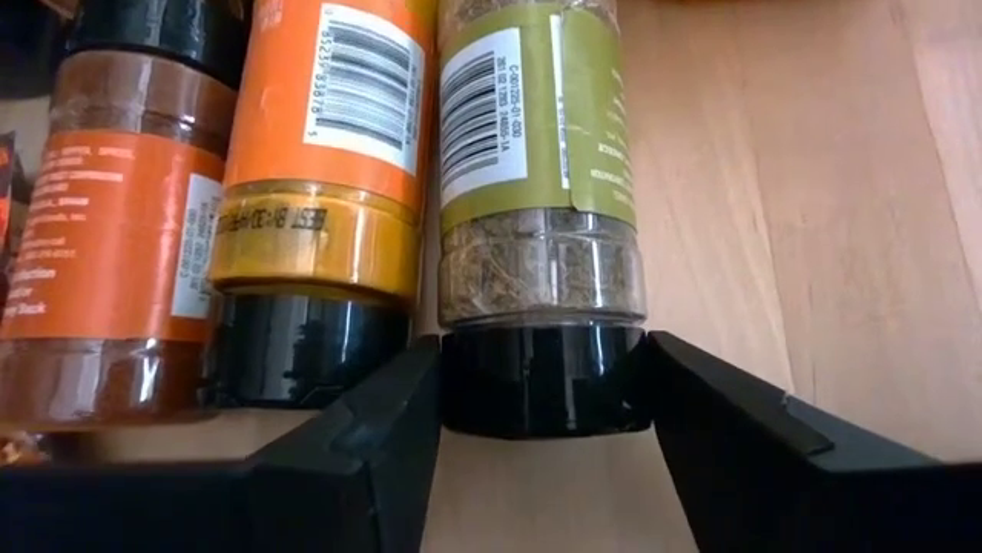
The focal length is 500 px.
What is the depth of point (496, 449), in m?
0.128
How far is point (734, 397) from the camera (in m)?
0.074
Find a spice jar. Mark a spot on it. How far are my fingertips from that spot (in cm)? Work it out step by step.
Where the fingertips would meet: at (539, 362), depth ≈ 10.9 cm
Spice jar: at (540, 263), depth ≈ 9.3 cm
Ahead = object depth - fingertip depth = 9.3 - 10.9 = -1.6 cm
Right of the fingertips ≈ -0.1 cm
Down from the fingertips ≈ -2.1 cm
Total distance = √(ahead² + right² + down²) = √((-1.6)² + (-0.1)² + (-2.1)²) = 2.6 cm
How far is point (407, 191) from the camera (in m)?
0.107
